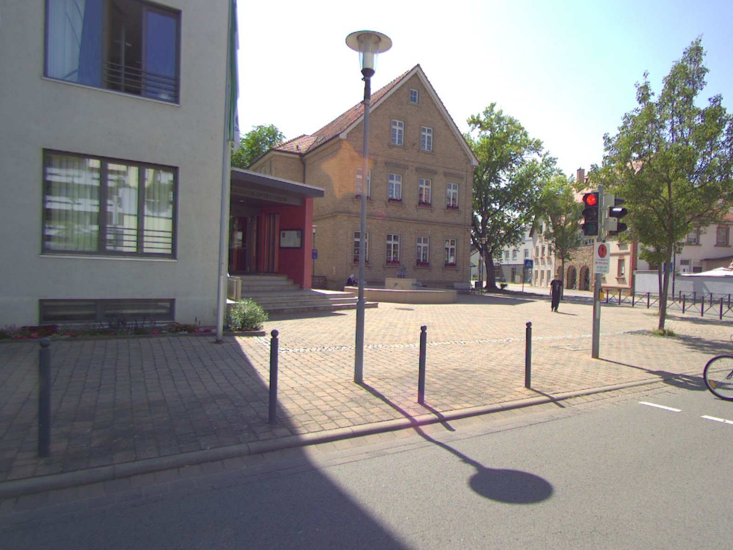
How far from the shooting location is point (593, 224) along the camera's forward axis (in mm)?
8465

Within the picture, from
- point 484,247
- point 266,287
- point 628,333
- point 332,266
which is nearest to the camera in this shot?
point 628,333

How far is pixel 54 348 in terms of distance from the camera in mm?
7219

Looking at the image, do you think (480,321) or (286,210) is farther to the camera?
(286,210)

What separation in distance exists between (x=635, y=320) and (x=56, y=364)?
56.3 ft

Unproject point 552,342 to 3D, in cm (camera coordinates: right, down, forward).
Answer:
(417, 144, 999)

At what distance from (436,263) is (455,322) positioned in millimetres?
21140

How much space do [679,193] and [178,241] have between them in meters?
12.6

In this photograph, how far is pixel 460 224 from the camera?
34.8 m

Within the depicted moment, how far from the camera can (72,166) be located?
9.83 metres

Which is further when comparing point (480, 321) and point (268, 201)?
point (268, 201)

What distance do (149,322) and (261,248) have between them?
33.7ft

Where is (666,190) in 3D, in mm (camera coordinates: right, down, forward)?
(9611, -2616, 14081)

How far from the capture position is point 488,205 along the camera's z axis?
44591mm

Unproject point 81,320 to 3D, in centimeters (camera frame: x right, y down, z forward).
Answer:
(-521, 81, 880)

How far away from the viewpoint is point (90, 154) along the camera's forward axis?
9696mm

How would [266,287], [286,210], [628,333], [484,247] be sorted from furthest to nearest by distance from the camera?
[484,247] → [286,210] → [266,287] → [628,333]

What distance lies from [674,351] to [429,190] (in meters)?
25.4

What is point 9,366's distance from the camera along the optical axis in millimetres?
6231

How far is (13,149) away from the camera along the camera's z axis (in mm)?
8995

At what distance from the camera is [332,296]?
643 inches

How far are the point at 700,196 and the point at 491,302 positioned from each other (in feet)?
35.9

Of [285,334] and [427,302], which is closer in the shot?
[285,334]
